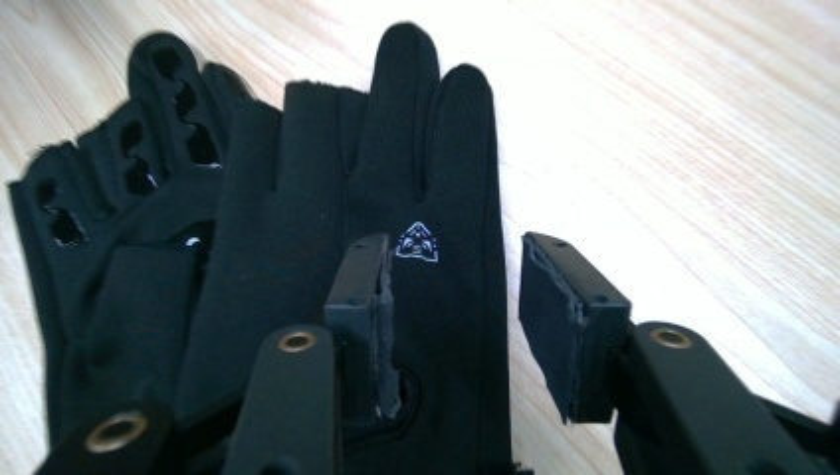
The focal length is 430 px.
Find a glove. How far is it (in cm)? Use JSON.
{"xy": [115, 194], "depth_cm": 15.7}
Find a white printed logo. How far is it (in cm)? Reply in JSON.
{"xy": [419, 242], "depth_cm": 14.4}
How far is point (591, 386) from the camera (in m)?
0.073
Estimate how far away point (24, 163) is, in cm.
18.0
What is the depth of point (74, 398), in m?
0.137
